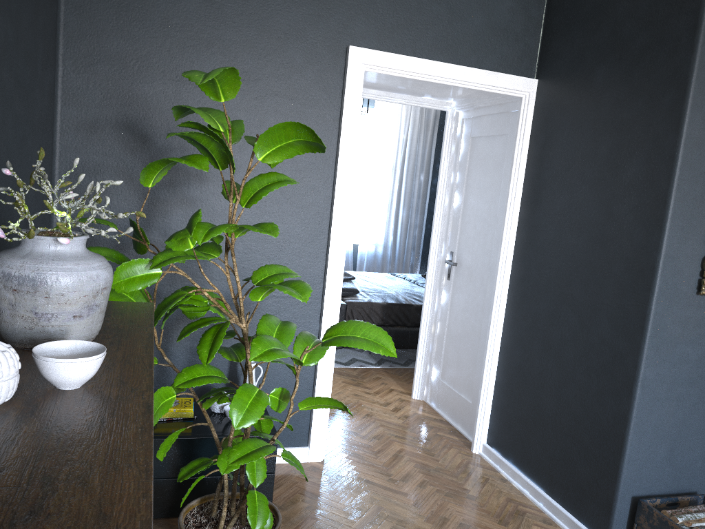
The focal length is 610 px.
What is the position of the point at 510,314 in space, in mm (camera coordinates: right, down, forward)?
(940, 239, 3631)

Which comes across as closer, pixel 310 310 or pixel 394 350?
pixel 394 350

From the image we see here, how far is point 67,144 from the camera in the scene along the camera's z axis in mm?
2850

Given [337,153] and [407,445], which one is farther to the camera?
[407,445]

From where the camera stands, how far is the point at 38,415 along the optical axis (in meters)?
0.94

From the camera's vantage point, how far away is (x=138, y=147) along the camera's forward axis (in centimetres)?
295

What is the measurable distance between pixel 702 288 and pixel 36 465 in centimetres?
268

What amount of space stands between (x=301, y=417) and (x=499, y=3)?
101 inches

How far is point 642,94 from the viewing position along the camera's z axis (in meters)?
2.73

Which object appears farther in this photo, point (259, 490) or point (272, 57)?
point (272, 57)

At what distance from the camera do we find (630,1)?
2.83m

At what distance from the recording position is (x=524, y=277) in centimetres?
351

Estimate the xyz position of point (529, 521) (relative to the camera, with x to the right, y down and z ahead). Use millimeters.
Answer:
(890, 1243, 3066)

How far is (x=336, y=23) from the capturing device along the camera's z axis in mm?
3133

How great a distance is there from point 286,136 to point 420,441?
255 cm

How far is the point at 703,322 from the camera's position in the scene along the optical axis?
2.72 metres

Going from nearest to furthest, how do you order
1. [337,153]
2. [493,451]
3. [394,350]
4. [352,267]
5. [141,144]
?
[394,350], [141,144], [337,153], [493,451], [352,267]

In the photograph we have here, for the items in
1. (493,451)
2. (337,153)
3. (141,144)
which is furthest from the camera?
(493,451)

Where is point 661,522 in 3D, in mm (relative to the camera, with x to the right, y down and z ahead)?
(1317, 1056, 2598)

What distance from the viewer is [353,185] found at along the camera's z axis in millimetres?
8033

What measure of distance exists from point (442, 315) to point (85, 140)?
2690mm

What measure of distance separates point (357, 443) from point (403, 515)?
820mm

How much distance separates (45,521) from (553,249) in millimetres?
2988
